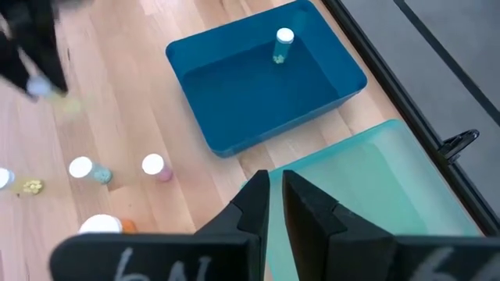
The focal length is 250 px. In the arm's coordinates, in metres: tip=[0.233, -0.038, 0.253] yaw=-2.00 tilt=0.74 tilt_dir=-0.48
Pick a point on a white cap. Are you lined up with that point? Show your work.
White cap: at (101, 223)
Going straight down, the gripper lands at: (248, 223)
Offset right in the image ~ -0.164 m
Offset up in the image ~ -0.006 m
Image right, in the arm's axes = (cos(yaw), sin(yaw)) = (cos(-2.00), sin(-2.00)) = (-0.416, -0.909)
Image up, in the arm's axes = (-sin(yaw), cos(yaw)) = (0.909, -0.416)
Move = offset right * image right + offset up * image up = -0.164 * (-0.416, -0.909) + (-0.006) * (0.909, -0.416) = (0.063, 0.152) m
Goal = tip + move = (0.233, -0.038) + (0.063, 0.152) = (0.296, 0.114) m
Length of the move = sqrt(0.063**2 + 0.152**2) = 0.165 m
Lined up (within 0.02 m)? 0.165 >= 0.02, so no
